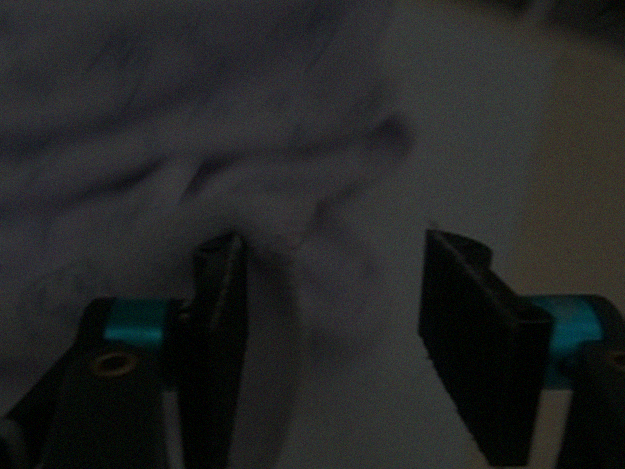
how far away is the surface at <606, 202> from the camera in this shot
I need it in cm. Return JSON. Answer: {"answer_cm": 31.0}
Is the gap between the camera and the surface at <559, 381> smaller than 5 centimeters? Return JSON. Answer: {"answer": false}
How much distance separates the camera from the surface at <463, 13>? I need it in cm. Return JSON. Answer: {"answer_cm": 44.0}
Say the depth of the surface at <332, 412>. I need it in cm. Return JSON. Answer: {"answer_cm": 19.1}
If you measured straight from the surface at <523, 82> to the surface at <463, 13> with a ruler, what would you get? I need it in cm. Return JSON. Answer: {"answer_cm": 11.6}
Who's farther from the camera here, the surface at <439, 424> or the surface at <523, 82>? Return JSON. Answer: {"answer": "surface at <523, 82>"}
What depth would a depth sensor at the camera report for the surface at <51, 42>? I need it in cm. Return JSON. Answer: {"answer_cm": 21.6}
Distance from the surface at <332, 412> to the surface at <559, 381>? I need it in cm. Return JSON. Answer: {"answer_cm": 12.8}
